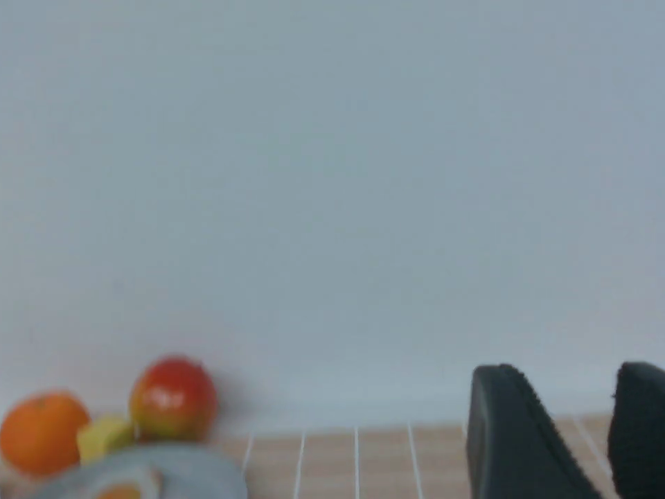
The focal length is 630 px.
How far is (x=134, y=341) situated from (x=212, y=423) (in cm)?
11.5

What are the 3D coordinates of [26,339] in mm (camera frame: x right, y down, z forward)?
(-303, 89, 616)

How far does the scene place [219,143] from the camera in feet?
1.813

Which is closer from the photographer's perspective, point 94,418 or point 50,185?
point 50,185

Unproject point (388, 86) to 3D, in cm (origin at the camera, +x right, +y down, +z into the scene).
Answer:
(4.7, -13.6, 53.1)

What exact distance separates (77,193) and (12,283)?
0.385ft

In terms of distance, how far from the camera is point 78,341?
2.018 ft

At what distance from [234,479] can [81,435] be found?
15.3 cm

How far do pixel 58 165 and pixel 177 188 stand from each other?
0.110 metres

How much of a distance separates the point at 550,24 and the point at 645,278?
237 millimetres

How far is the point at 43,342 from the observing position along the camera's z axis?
61.7 centimetres

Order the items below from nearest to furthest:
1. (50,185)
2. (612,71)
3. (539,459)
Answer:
1. (539,459)
2. (612,71)
3. (50,185)

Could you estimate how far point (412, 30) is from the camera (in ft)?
1.694

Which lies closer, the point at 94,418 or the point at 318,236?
the point at 318,236

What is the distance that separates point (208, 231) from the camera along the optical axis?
0.577 meters

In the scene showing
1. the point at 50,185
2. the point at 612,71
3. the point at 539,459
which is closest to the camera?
the point at 539,459

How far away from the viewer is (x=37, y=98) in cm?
55.1

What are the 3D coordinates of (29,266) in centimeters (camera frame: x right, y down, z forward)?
(-29.0, 1.6, 59.6)

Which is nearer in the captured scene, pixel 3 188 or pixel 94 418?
pixel 3 188

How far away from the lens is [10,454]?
52.8cm

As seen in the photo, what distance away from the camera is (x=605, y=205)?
55.2cm

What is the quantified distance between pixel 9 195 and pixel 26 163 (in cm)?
3.7

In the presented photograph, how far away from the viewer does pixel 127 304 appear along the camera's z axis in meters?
0.602
